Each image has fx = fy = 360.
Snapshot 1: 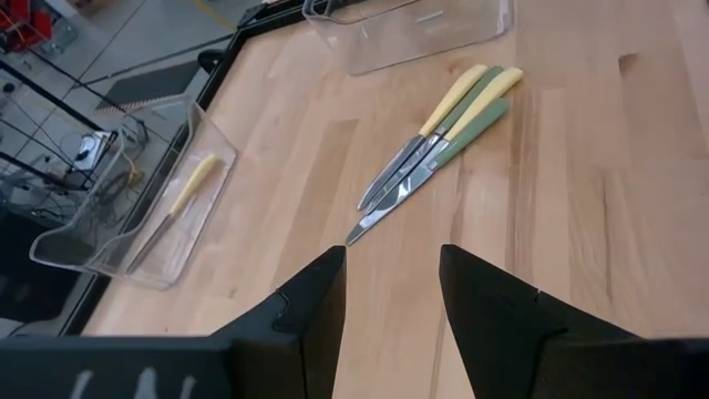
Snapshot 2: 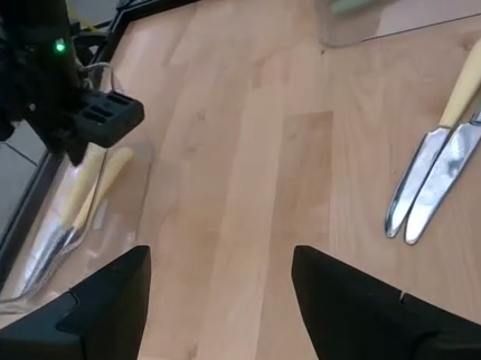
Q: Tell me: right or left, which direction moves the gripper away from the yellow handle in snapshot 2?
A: Right
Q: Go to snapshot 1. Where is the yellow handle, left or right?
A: Right
